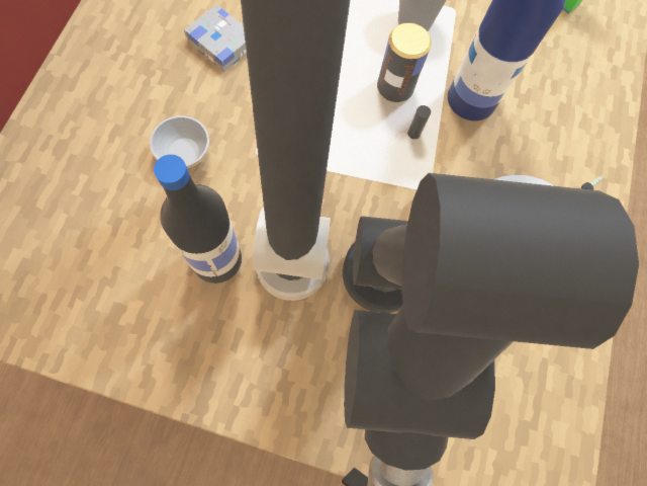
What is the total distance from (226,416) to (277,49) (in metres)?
0.54

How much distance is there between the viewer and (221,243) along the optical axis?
605mm

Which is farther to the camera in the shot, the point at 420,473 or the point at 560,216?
the point at 420,473

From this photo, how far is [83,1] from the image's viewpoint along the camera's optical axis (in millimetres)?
889

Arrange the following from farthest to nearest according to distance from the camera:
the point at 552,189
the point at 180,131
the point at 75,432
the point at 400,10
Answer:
the point at 75,432 → the point at 400,10 → the point at 180,131 → the point at 552,189

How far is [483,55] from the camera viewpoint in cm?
72.3

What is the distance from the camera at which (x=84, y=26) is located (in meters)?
0.87

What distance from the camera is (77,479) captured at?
126.4 centimetres

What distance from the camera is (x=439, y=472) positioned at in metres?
0.68

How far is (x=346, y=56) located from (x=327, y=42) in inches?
25.11

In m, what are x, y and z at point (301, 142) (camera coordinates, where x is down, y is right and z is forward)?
(-0.076, -0.016, 0.372)

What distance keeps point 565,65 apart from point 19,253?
0.97 m

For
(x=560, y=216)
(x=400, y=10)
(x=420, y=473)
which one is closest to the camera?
(x=560, y=216)

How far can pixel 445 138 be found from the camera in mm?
842

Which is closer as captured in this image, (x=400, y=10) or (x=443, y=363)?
(x=443, y=363)

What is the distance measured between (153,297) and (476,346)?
1.813 ft

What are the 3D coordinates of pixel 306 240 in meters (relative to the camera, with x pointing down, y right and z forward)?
(-0.003, -0.019, 0.572)

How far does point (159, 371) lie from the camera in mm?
696

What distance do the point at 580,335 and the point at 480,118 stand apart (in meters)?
0.66

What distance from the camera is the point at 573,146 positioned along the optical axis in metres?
0.85

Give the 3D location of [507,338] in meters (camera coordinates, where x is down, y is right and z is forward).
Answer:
(0.053, 0.102, 0.272)

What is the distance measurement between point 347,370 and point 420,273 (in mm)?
175
